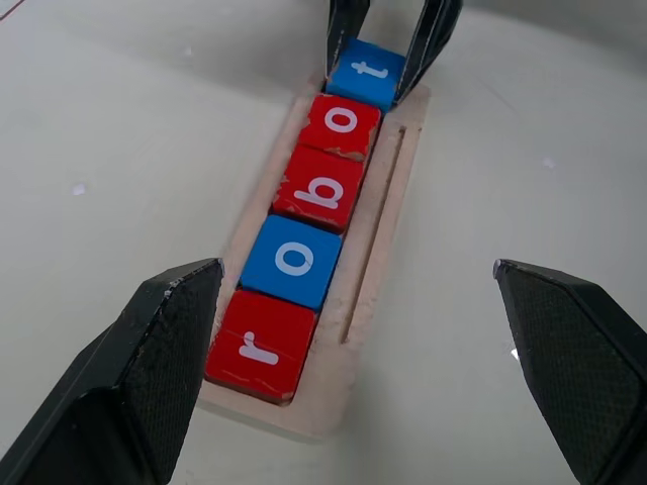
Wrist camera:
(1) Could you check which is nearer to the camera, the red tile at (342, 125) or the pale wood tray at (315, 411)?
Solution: pale wood tray
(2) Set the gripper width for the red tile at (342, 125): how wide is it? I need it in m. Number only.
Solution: 0.030
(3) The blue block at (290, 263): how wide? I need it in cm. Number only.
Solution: 3.1
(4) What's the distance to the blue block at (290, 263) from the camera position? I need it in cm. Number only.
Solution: 14.6
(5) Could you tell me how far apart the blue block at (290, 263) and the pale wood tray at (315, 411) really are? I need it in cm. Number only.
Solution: 5.1
